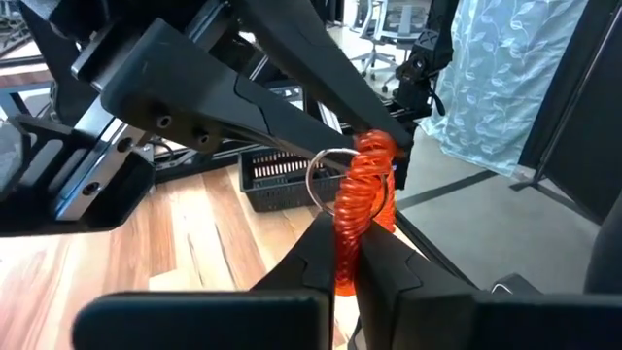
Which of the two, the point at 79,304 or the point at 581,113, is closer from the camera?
the point at 79,304

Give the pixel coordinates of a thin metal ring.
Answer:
(321, 175)

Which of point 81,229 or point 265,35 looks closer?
point 265,35

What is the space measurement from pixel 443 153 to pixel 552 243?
912 mm

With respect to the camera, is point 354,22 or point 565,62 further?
point 354,22

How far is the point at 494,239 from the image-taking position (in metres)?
1.530

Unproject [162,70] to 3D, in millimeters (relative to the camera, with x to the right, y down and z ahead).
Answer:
(-42, -30, 88)

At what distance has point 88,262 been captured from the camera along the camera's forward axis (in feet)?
1.314

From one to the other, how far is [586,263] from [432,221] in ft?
2.171

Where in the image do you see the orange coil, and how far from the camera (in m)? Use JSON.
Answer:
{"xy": [348, 255], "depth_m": 0.086}

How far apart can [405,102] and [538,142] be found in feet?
5.333

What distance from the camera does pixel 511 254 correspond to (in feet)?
4.761

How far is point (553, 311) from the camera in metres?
0.035

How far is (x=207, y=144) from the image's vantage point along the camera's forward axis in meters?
0.130

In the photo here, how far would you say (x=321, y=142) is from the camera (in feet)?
0.315

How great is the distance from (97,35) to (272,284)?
92mm

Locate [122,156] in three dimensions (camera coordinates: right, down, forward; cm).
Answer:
(-7.0, -0.8, 11.5)

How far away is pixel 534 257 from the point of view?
142.9 centimetres

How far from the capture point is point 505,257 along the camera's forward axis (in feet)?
4.716
